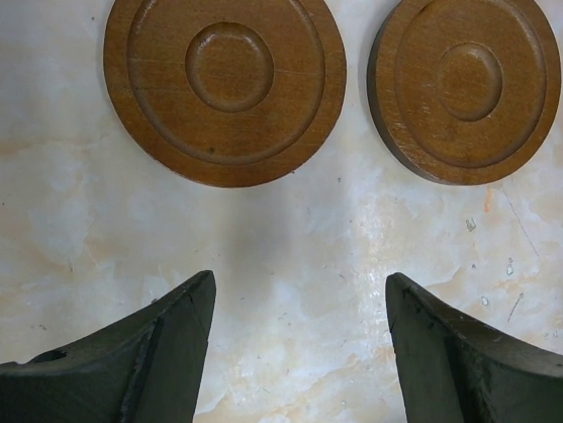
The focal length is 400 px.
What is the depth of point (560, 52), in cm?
22.5
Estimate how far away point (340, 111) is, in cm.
19.3
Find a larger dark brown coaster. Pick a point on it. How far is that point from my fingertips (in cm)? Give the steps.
Where the fingertips would meet: at (300, 283), depth ≈ 14.9 cm
Larger dark brown coaster: at (224, 77), depth ≈ 18.4 cm
Ahead = object depth − fingertip depth = 18.4 − 14.9 = 3.5 cm
Right of the fingertips ≈ -3.5 cm
Down from the fingertips ≈ -9.2 cm
Distance = √(ahead² + right² + down²) = √(3.5² + (-3.5)² + (-9.2)²) = 10.4 cm
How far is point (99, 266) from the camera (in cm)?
18.6
